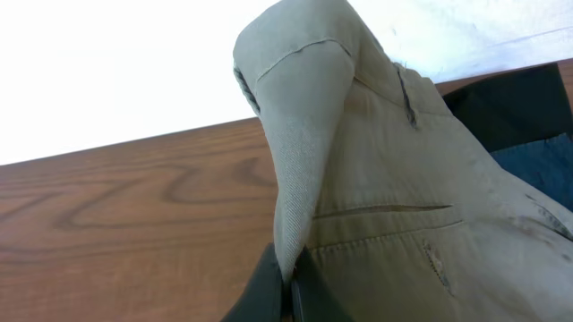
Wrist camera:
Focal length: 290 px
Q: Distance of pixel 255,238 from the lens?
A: approx. 29.9 cm
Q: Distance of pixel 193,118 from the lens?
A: approx. 35.8 cm
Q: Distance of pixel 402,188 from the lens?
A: approx. 24.3 cm
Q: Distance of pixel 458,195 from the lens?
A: approx. 24.2 cm
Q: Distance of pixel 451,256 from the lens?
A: approx. 22.0 cm
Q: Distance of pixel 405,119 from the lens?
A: approx. 26.9 cm
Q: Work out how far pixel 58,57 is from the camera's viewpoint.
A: approx. 26.0 cm
